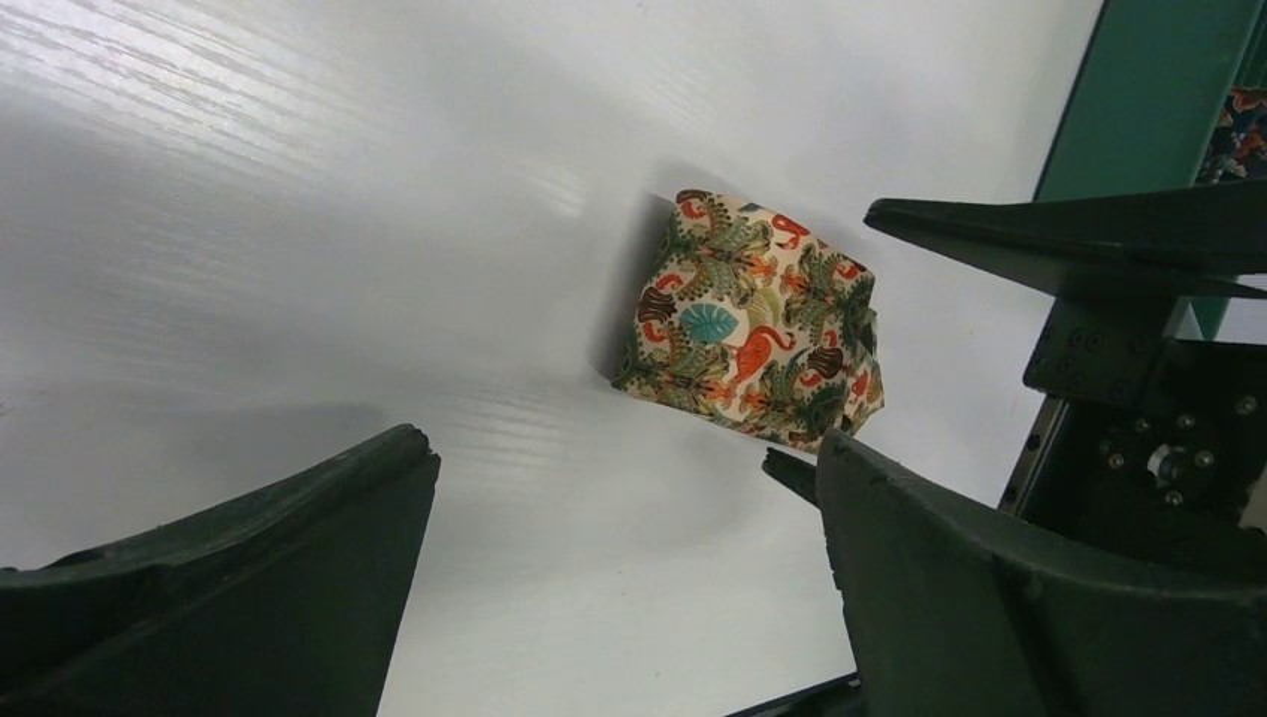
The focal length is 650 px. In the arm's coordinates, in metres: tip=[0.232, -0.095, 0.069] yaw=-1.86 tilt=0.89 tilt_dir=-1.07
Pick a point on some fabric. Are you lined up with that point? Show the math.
Fabric: at (750, 350)
Going straight down, the gripper lands at: (489, 373)
Offset right in the picture ≈ 0.064 m
Offset up in the picture ≈ 0.006 m
Picture right, in the arm's axes = (cos(yaw), sin(yaw)) = (cos(-1.86), sin(-1.86)) = (-0.285, -0.958)
Picture up, in the arm's axes = (-sin(yaw), cos(yaw)) = (0.958, -0.285)
Move = offset right * picture right + offset up * picture up = 0.064 * (-0.285, -0.958) + 0.006 * (0.958, -0.285) = (-0.012, -0.063) m
New position = tip + move = (0.232, -0.095) + (-0.012, -0.063) = (0.220, -0.158) m
Distance to move = sqrt((-0.012)^2 + (-0.063)^2) = 0.064 m
Lined up (within 0.02 m)? 0.064 >= 0.02, so no
